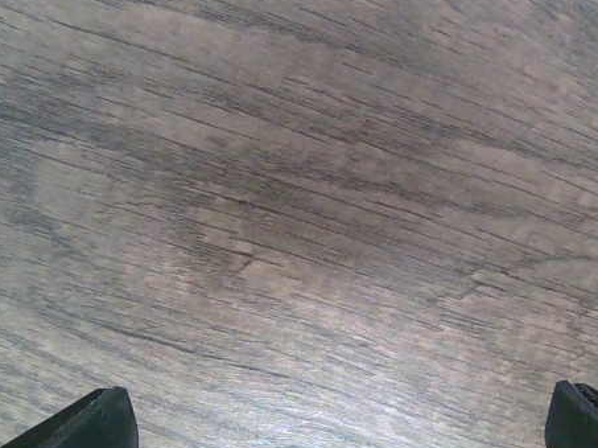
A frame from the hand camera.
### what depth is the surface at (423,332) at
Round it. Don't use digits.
fourteen centimetres

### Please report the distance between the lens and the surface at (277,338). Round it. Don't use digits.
fourteen centimetres

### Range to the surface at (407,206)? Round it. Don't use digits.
fourteen centimetres

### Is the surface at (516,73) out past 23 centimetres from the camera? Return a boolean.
false

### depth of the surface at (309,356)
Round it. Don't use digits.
fourteen centimetres

